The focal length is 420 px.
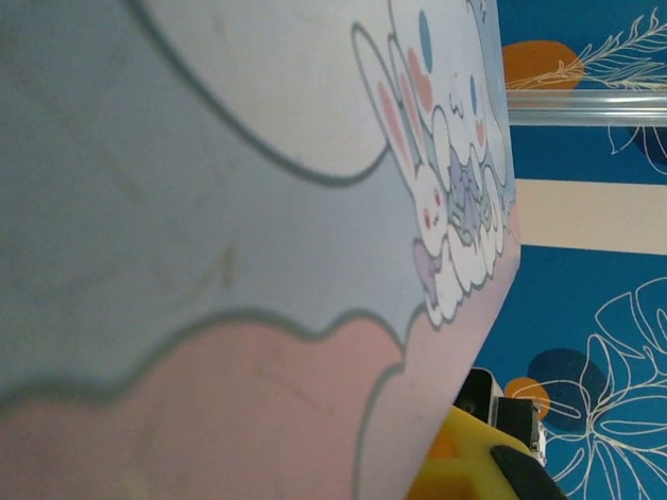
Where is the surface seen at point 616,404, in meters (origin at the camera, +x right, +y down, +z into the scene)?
(0.384, 0.211, 0.562)

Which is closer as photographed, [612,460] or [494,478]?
[494,478]

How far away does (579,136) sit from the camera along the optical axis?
26.55 inches

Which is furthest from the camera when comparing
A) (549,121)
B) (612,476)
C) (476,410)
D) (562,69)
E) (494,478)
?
(549,121)

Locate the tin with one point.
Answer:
(238, 206)

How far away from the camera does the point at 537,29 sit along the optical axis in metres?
0.547

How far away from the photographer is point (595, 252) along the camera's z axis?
622 mm

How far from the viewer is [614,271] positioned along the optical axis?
2.002 feet

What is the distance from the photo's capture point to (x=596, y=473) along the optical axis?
54.4cm

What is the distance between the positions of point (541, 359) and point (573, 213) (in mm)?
231

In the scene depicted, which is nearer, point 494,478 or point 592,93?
point 494,478

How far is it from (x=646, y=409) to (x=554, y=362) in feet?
0.401

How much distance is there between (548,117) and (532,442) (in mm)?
626

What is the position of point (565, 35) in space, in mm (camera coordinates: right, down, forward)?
(311, -287, 550)

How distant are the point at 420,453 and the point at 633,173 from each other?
29.54 inches

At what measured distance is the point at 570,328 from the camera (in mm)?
599

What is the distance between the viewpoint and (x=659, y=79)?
60.2 centimetres

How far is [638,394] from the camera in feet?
1.841
